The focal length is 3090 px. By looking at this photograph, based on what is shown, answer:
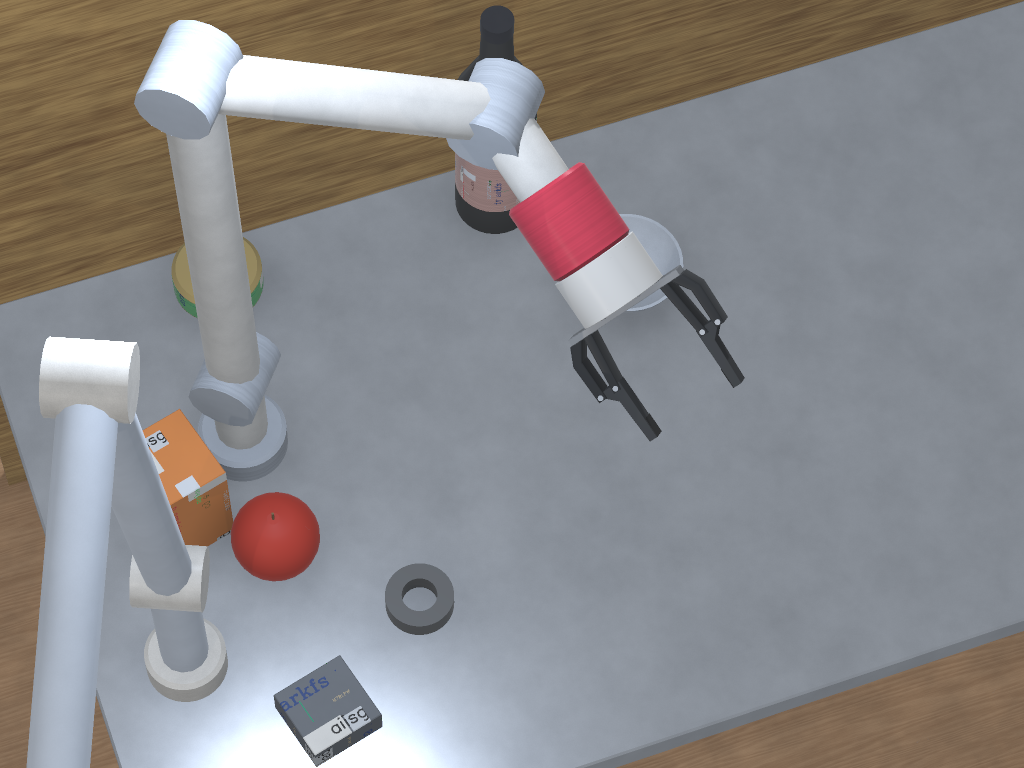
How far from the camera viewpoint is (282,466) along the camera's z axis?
284.1 centimetres

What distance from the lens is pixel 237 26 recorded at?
9.993 feet

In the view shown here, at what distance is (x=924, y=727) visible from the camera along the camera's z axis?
3547 millimetres

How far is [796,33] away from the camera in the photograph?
3.425m

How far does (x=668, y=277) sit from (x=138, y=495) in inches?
18.65

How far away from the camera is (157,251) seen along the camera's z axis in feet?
10.987

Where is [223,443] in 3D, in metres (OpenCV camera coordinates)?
(-0.263, 0.054, 2.812)

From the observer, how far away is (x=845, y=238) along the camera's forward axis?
2966 millimetres

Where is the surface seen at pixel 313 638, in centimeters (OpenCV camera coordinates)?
(-17.7, 22.7, 275.9)

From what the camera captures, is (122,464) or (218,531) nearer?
(122,464)

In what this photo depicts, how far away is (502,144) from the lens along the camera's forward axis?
2.456 meters

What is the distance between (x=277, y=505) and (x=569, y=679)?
302 mm

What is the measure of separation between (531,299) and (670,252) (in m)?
0.139

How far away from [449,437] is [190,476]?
27.4cm

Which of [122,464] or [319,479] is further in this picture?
[319,479]

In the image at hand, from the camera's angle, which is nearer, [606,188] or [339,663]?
[339,663]

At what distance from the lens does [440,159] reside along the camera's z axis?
11.123ft
